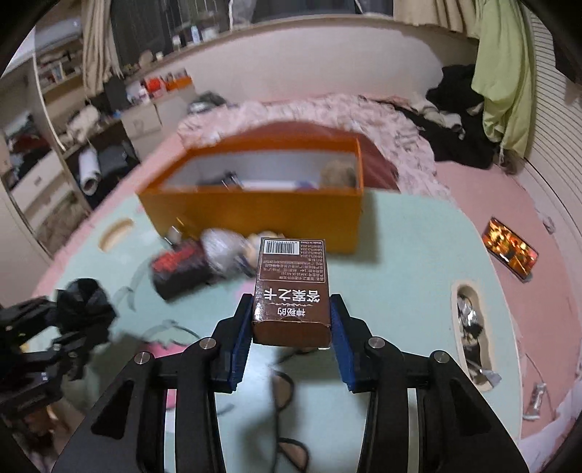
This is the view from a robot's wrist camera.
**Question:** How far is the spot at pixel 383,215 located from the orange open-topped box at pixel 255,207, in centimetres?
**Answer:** It's about 14.1cm.

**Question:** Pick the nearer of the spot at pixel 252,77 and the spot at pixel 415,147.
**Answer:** The spot at pixel 415,147, by the look of it.

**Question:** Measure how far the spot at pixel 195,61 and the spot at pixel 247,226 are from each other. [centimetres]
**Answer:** It's about 156.9cm.

